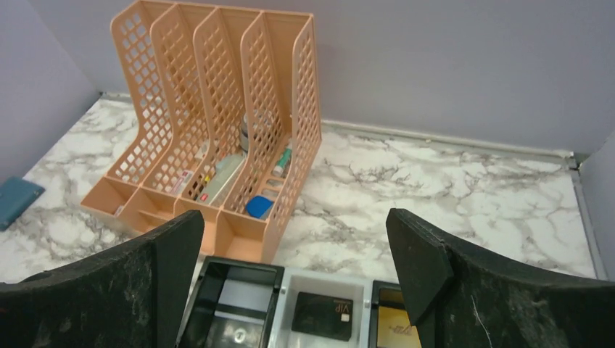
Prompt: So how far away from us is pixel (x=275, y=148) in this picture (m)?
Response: 0.645 metres

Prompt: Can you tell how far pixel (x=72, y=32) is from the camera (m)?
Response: 0.714 metres

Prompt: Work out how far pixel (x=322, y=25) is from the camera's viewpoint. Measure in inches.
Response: 21.0 inches

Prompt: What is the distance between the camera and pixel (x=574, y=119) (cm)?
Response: 54.9 centimetres

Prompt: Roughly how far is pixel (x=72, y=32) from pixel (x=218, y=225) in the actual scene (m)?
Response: 0.615 metres

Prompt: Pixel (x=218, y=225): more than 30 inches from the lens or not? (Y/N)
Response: N

